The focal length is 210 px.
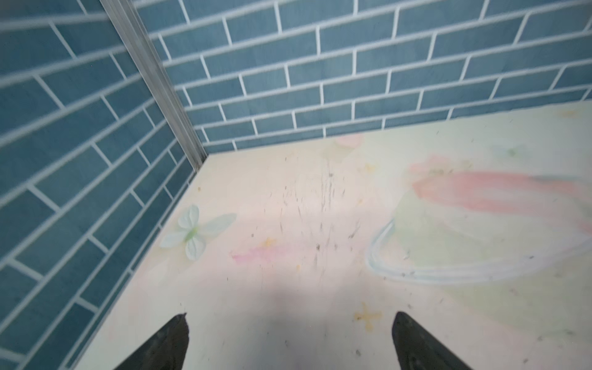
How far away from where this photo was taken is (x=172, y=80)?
0.416m

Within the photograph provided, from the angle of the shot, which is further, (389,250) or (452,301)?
(389,250)

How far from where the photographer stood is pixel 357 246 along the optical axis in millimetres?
236

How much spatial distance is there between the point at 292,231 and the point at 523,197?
0.902 feet

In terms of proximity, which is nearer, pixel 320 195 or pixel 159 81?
pixel 320 195

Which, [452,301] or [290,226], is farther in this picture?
[290,226]

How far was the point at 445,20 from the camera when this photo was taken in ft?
1.087

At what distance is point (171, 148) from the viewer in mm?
441

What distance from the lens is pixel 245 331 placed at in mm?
197

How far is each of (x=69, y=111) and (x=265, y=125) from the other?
302mm

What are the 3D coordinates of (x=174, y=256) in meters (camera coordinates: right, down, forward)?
(-0.160, 0.080, 0.285)

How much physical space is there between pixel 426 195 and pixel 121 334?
0.389 m

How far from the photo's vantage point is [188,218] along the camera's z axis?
0.336m

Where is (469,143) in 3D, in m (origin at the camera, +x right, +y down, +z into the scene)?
(0.286, -0.076, 0.331)

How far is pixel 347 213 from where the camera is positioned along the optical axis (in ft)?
0.895

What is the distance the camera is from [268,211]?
30.7cm

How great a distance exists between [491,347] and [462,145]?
28.0cm

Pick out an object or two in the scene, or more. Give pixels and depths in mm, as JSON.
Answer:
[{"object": "brick wall", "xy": [352, 64], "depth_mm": 378}, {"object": "worktop", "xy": [288, 256], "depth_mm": 246}]
